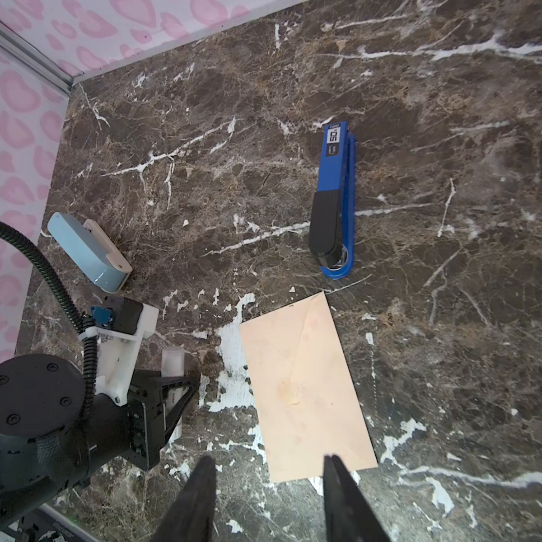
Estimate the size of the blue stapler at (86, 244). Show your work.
Actual size ~ 14.7 cm
Opposite edges: (59, 212), (122, 286)
Apparent size = sqrt((122 - 59)**2 + (286 - 212)**2) = 97 px
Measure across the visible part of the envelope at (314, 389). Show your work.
Actual size ~ 11.0 cm
Opposite edges: (256, 407), (351, 378)
Apparent size = sqrt((351 - 256)**2 + (407 - 378)**2) = 99 px
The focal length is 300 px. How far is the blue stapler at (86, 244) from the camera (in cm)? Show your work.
Distance = focal length * actual size / apparent size = 300 * 14.7 / 97 = 45.5 cm
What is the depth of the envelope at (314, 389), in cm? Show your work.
Distance = focal length * actual size / apparent size = 300 * 11.0 / 99 = 33.3 cm
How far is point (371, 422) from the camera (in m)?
0.290
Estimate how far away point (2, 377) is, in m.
0.190
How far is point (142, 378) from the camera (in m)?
0.307
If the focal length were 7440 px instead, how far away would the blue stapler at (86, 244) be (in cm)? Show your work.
Distance = focal length * actual size / apparent size = 7440 * 14.7 / 97 = 1127.5 cm
